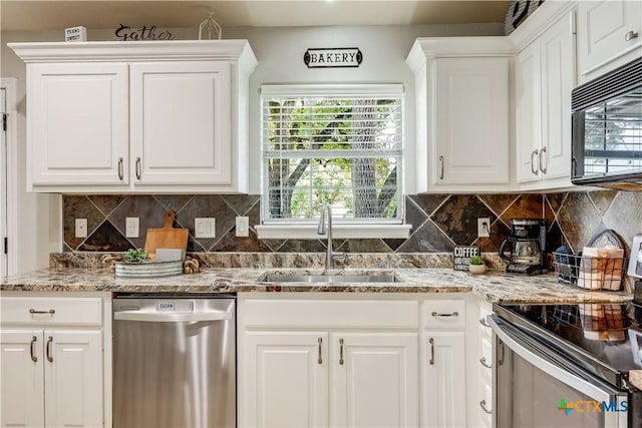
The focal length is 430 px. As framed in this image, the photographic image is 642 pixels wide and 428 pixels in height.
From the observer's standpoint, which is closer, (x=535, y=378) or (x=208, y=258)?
(x=535, y=378)

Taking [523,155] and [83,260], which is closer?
[523,155]

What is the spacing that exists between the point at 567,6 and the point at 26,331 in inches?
111

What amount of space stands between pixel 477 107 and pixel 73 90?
2156 millimetres

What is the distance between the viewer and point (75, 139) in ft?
7.57

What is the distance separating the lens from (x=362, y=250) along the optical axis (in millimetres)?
2598

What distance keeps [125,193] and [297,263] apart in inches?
42.8

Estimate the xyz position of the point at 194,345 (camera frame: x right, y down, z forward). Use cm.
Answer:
(-58, 61, 198)

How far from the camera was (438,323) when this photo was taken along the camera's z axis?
77.9 inches

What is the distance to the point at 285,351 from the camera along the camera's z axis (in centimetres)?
200

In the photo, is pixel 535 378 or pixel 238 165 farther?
pixel 238 165

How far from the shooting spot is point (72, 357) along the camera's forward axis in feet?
6.64

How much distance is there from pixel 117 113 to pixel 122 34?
57 centimetres

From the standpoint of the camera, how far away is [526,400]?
1.34 m

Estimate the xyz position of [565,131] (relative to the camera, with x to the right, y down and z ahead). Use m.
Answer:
(1.03, -0.35, 1.82)

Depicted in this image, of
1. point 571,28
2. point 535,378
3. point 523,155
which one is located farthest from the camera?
point 523,155

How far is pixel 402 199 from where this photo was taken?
8.61ft

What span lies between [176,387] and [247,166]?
49.1 inches

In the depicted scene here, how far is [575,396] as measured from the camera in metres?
1.06

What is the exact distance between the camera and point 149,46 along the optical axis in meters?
2.27

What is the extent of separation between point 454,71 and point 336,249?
46.8 inches

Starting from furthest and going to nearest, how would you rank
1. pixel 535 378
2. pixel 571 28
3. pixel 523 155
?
pixel 523 155 > pixel 571 28 > pixel 535 378

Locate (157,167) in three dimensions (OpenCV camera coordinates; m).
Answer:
(-0.87, -0.25, 2.30)
